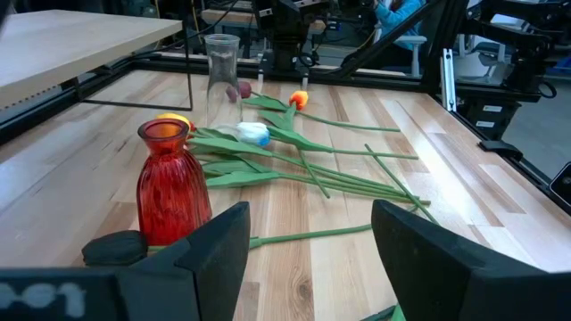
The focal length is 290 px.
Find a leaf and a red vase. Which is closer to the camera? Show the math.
Leaf: at (290, 137), depth ≈ 39.3 cm
Red vase: at (173, 203), depth ≈ 23.3 cm
Comparison: 23.3 < 39.3
Answer: red vase
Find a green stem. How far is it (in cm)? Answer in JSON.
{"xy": [379, 161], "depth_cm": 40.7}
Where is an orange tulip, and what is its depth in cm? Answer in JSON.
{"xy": [300, 96], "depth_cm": 54.4}
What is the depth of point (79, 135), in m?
0.414
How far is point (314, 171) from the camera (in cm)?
38.4
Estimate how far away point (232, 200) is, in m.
0.324
